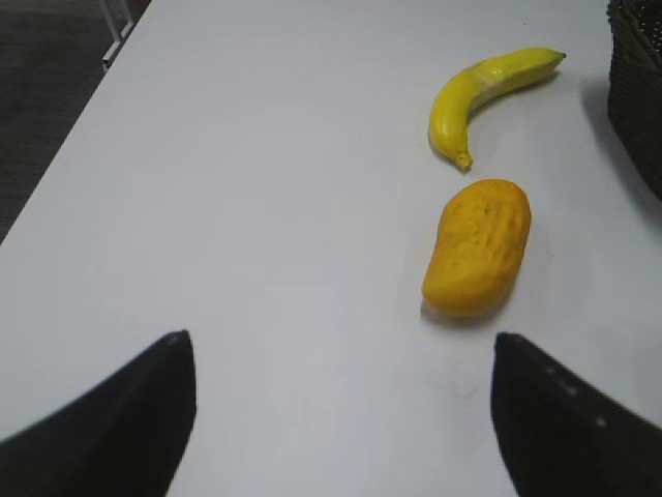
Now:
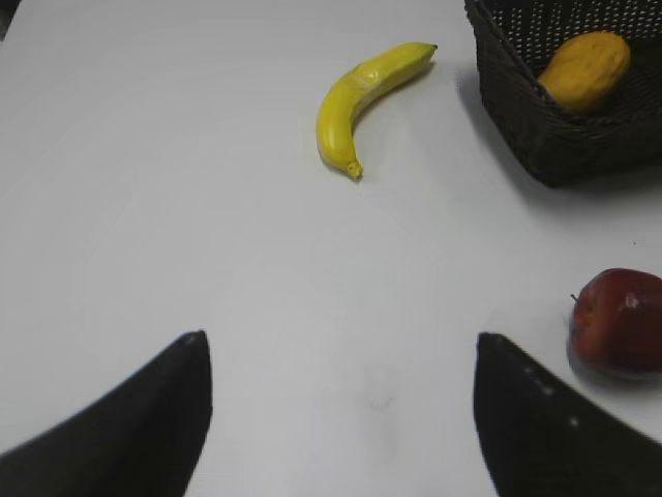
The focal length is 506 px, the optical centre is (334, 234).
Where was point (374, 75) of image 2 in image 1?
[497, 72]
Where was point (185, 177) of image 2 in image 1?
[296, 147]
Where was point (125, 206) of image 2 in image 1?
[238, 165]
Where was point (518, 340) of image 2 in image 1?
[621, 354]
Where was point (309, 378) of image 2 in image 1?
[393, 350]
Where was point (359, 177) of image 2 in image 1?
[467, 169]
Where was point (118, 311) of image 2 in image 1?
[220, 255]
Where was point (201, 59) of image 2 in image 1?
[325, 43]
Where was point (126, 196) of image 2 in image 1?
[240, 156]
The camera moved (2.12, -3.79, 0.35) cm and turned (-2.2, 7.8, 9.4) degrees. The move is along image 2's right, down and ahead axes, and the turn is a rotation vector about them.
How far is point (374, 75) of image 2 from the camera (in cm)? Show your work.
In image 1: (497, 72)
Lens distortion: small
Without the rotation = (497, 72) rotated by (2.2, -7.8, -9.4) degrees = (396, 37)
Shift in y = 37 - 75 = -38 px
Pixels from centre = 37 - 234 = -197 px
Depth = (focal length * move down - pixels from centre * move ahead) / shift = (506 * (-3.79) - (-197) * 0.35) / (-38) = (-1917.74 - (-68.95)) / (-38) = -1848.79 / (-38) = 48.7 cm
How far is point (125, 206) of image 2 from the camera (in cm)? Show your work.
In image 1: (238, 165)
Lens distortion: small
Without the rotation = (238, 165) rotated by (2.2, -7.8, -9.4) degrees = (152, 165)
Shift in y = 165 - 206 = -41 px
Pixels from centre = 165 - 234 = -69 px
Depth = (focal length * move down - pixels from centre * move ahead) / shift = (506 * (-3.79) - (-69) * 0.35) / (-41) = (-1917.74 - (-24.15)) / (-41) = -1893.59 / (-41) = 46.2 cm
